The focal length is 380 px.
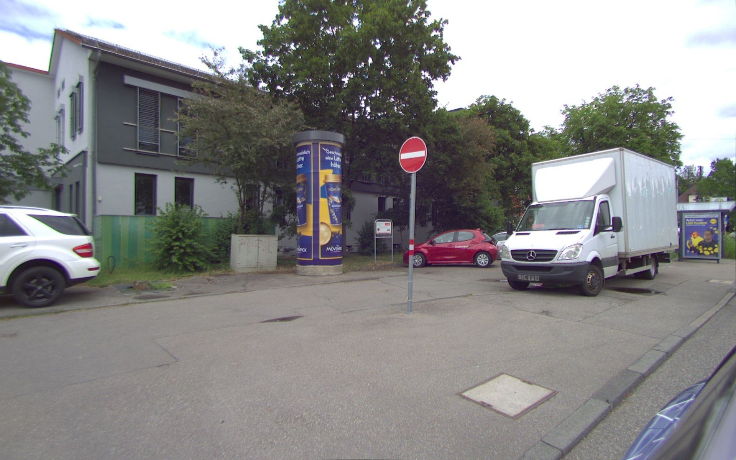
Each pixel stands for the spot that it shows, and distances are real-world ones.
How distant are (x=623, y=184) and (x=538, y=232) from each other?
8.26 ft

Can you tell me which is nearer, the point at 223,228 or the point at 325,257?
the point at 325,257

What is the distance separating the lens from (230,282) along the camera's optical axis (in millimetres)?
9891

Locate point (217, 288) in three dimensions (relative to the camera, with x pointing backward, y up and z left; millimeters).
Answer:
(-9282, -1487, 3564)

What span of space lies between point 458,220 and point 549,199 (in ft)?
42.2

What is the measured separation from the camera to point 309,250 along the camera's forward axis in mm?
11289

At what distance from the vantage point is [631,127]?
41389 millimetres

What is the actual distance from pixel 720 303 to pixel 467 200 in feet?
38.0

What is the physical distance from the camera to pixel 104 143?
14156mm

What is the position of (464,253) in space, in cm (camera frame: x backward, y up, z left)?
(-1480, -104, -393)

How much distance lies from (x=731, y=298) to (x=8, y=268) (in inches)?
565

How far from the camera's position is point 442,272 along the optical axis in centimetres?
1290

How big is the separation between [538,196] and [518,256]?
7.05 feet

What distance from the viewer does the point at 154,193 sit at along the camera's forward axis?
15.6 m

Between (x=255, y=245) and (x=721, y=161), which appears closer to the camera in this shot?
(x=255, y=245)

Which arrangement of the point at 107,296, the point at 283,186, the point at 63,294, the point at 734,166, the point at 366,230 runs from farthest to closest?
the point at 734,166 → the point at 366,230 → the point at 283,186 → the point at 107,296 → the point at 63,294

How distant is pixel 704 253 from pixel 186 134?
22.2 m

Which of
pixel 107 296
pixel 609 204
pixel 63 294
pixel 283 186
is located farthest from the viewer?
pixel 283 186

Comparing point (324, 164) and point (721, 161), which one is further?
point (721, 161)

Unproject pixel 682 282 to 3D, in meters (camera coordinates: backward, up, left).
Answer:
(-10.27, -1.47, -8.61)

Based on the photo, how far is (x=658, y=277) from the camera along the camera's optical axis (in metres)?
11.1

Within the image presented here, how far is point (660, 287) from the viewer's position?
961 centimetres

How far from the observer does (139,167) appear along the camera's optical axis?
15.1 m
